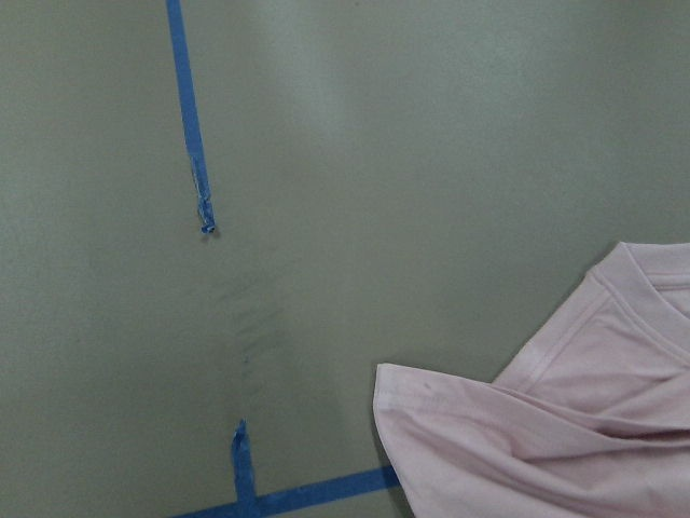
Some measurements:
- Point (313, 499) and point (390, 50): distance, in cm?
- 26.4 cm
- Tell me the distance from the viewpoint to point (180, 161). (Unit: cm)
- 30.6 cm
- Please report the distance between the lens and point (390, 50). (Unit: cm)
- 31.8 cm
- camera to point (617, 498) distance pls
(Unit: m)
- 0.229 m
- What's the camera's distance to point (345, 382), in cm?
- 25.8 cm
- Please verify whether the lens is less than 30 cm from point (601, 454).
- yes
